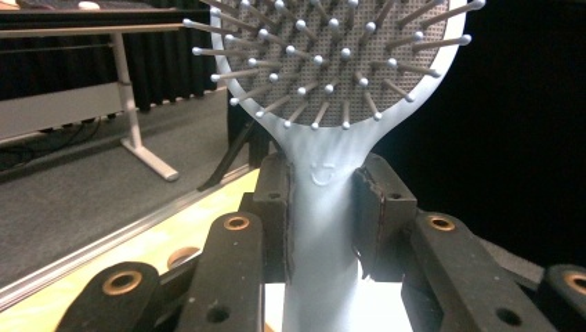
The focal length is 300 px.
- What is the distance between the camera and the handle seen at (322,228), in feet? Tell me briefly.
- I'd say 0.3 feet.
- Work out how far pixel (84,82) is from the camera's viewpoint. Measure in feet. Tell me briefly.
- Pixel (84,82) sits about 5.5 feet away.
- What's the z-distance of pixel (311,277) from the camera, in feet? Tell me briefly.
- I'd say 0.3 feet.
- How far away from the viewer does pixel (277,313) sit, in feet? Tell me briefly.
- 1.1 feet.
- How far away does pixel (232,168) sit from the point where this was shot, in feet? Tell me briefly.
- Roughly 5.6 feet from the viewpoint.
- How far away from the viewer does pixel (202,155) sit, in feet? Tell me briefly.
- About 5.8 feet from the camera.
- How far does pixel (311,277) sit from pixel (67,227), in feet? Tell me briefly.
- 4.8 feet or so.
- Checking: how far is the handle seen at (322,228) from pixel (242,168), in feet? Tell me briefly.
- Around 5.5 feet.
